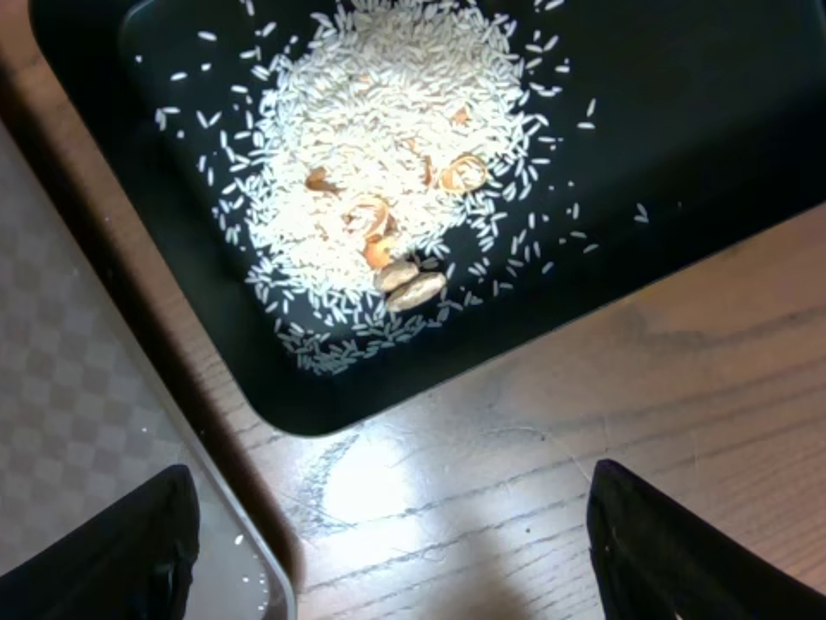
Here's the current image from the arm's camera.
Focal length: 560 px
The tool-frame vertical offset from the gripper line to the black tray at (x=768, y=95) comes out to 5.7 cm up.
Seen from the camera, the black tray lies at a depth of 21.8 cm.
I need to move sideways to line up with the black tray, and the move is 15.1 cm to the right.
